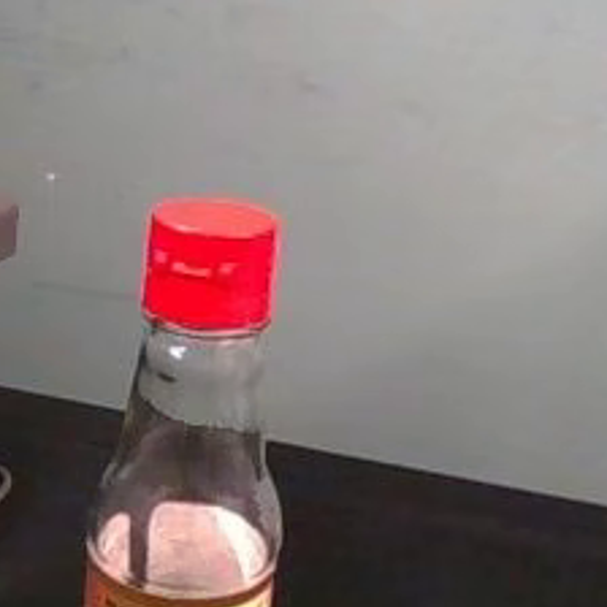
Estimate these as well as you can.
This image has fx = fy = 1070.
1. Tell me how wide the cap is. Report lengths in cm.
2.8 centimeters, roughly.
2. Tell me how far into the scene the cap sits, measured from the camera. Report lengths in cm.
I'd say 22.7 centimeters.
